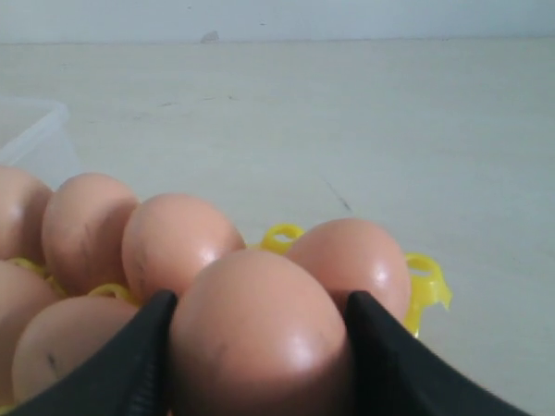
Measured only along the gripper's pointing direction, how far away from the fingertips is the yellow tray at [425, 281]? approximately 30 mm
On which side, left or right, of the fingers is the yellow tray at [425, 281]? right
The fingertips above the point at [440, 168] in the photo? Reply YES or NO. NO
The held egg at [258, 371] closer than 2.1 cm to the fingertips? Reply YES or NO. NO
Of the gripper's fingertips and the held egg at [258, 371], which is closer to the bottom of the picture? the held egg at [258, 371]
